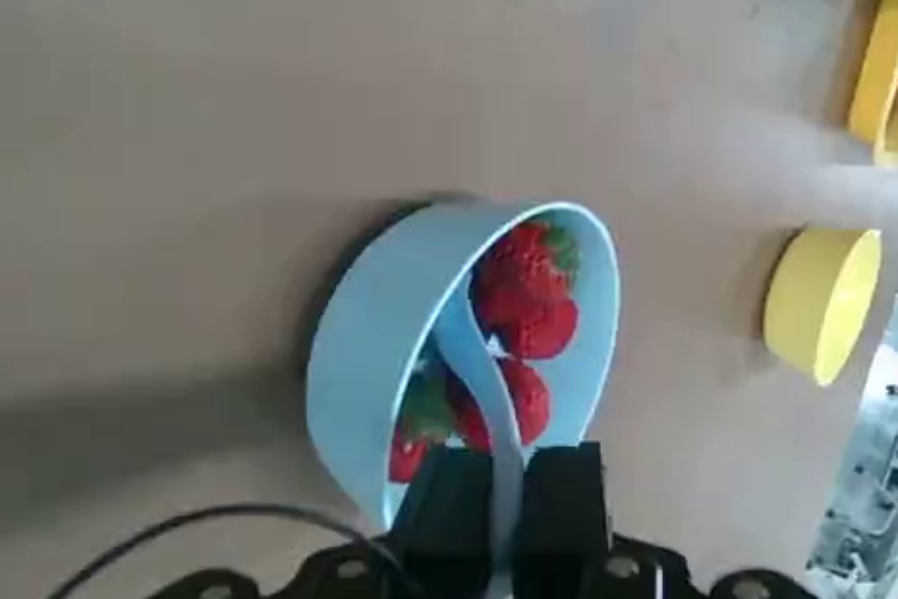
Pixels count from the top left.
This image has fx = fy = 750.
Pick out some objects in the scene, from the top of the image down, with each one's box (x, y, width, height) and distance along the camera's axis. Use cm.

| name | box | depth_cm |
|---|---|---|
| light blue bowl | [307, 201, 313, 355] | 19.7 |
| red strawberry | [475, 218, 104, 83] | 24.3 |
| yellow cup | [763, 228, 120, 158] | 49.2 |
| red strawberry | [471, 269, 70, 65] | 24.3 |
| red strawberry | [494, 298, 83, 61] | 25.3 |
| red strawberry | [400, 354, 54, 88] | 22.0 |

